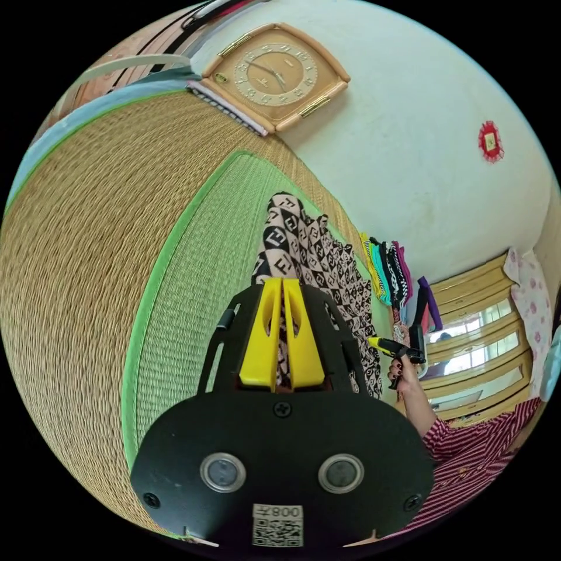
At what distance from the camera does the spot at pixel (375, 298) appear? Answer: 756 millimeters
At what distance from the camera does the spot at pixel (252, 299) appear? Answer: 104 millimeters
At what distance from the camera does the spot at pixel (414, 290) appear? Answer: 1152 millimeters
